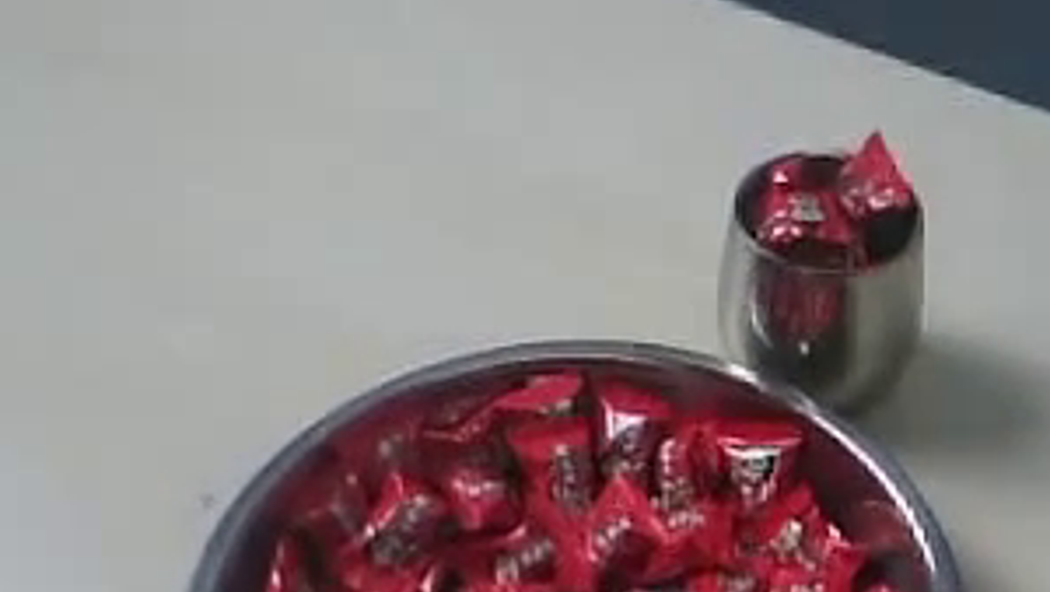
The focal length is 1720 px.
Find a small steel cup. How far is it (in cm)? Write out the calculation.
Location: (831, 334)
Edges: (725, 251), (918, 326)
Apparent size = sqrt((918 - 725)**2 + (326 - 251)**2) = 207 px
Physical size ~ 7.3 cm
Distance = focal length * physical size / apparent size = 1720 * 7.3 / 207 = 60.7 cm
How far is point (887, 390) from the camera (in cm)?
62.7
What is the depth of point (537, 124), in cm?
74.0
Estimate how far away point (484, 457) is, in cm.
58.2
